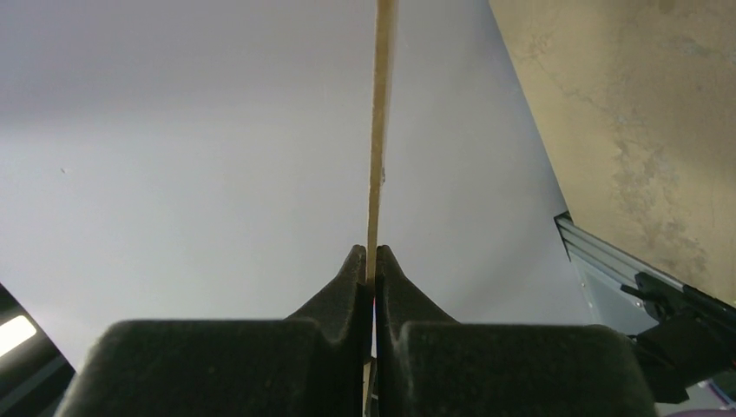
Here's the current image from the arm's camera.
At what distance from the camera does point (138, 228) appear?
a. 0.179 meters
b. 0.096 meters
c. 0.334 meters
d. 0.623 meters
d
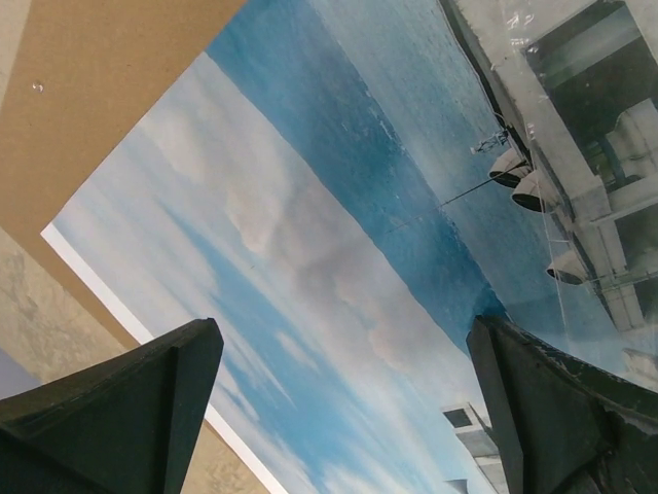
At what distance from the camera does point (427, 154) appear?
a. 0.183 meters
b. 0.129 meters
b
